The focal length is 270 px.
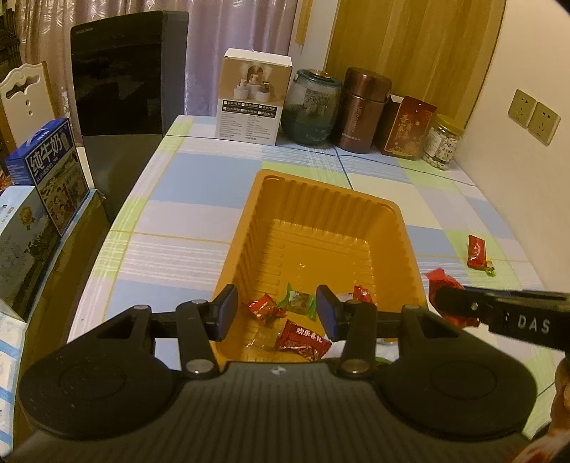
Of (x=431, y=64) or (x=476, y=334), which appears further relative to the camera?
(x=431, y=64)

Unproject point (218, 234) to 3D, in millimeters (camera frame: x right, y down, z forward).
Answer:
(-78, 12, 349)

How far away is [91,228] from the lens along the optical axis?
74.4 centimetres

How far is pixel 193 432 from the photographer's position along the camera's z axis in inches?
1.50

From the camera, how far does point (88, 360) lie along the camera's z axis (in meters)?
0.051

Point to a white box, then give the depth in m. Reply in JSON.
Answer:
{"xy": [251, 96], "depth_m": 0.475}

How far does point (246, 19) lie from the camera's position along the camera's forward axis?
1047 millimetres

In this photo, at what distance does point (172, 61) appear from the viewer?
0.647 metres

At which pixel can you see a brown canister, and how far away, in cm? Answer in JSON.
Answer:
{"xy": [363, 110], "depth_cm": 53.7}

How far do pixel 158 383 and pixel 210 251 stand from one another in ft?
0.927

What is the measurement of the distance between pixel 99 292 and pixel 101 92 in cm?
65.1

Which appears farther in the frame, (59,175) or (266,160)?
(59,175)

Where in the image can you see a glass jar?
[312, 107]

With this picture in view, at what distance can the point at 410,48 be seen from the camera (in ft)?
1.652

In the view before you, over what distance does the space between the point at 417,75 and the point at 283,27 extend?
2.844ft

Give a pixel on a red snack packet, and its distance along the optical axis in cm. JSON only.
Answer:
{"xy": [476, 251], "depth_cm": 37.7}

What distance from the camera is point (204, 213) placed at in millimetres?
373

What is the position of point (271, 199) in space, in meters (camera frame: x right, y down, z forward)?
(-0.008, -0.035, 0.366)

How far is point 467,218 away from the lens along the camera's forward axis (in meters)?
0.491

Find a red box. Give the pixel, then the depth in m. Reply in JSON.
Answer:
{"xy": [410, 128], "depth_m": 0.571}

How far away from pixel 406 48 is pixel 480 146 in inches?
14.59

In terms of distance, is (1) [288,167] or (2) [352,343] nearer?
(2) [352,343]

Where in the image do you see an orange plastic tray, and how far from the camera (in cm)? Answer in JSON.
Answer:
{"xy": [356, 210], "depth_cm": 37.0}
